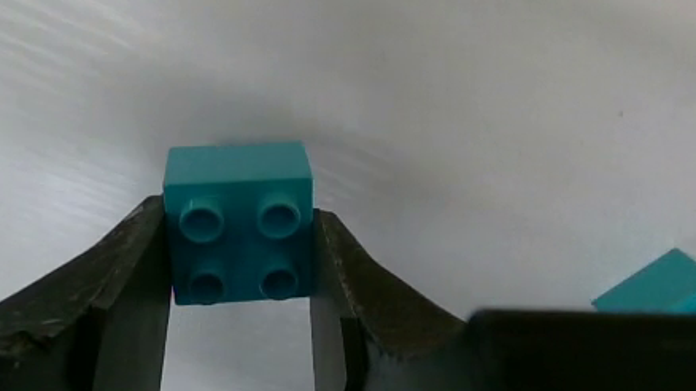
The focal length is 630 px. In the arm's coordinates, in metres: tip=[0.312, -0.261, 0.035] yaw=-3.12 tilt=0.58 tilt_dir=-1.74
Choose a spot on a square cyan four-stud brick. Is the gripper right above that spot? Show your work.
Square cyan four-stud brick: pixel (237, 201)
Going straight down, the gripper lands at: (241, 221)
Error right in the image ≈ -0.001 m
Error up in the image ≈ 0.010 m
Image right, in the arm's axes = (cos(yaw), sin(yaw)) = (cos(-3.12), sin(-3.12)) = (-1.000, -0.022)
Image up, in the arm's axes = (-sin(yaw), cos(yaw)) = (0.022, -1.000)
Move = error right * image right + error up * image up = -0.001 * (-1.000, -0.022) + 0.010 * (0.022, -1.000) = (0.001, -0.010) m
Goal = tip + move = (0.312, -0.261) + (0.001, -0.010) = (0.313, -0.271) m
Length of the move = sqrt(0.001^2 + (-0.010)^2) = 0.010 m
Lined up (within 0.02 m)? 0.010 < 0.02, so yes
